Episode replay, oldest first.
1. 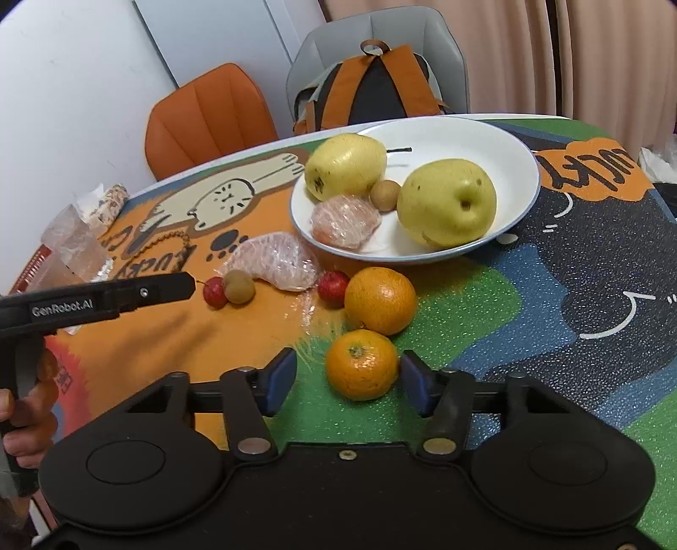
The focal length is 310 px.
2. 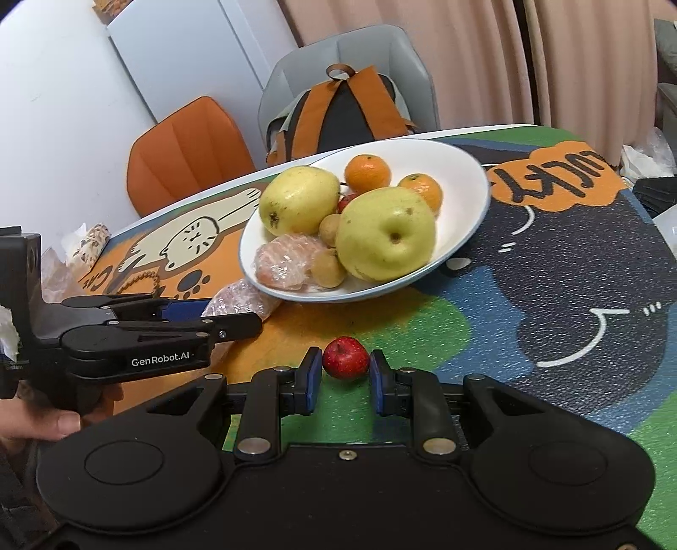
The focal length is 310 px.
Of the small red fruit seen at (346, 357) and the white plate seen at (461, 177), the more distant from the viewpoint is the white plate.
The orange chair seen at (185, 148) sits 95.6 centimetres from the camera.
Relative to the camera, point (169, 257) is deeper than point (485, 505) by 35.2 centimetres.
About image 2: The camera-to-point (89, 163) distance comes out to 75.0 centimetres.
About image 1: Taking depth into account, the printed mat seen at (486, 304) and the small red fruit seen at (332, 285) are 10.3 centimetres apart.
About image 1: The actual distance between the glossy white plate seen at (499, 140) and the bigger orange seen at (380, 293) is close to 19.3 centimetres.
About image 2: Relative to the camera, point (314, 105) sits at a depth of 64.7 centimetres.
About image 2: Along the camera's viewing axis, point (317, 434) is 16.5 centimetres out.
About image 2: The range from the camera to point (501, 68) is 103.4 centimetres.
